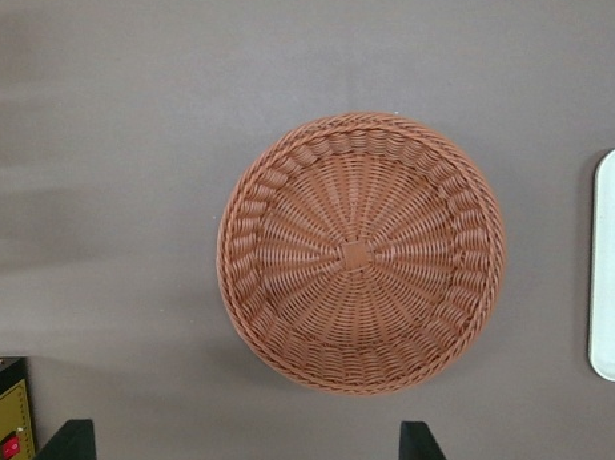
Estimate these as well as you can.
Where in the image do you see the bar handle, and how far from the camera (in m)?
No bar handle in this image

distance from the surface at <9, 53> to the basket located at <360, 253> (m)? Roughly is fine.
0.44 m

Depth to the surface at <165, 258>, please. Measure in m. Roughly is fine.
0.58 m

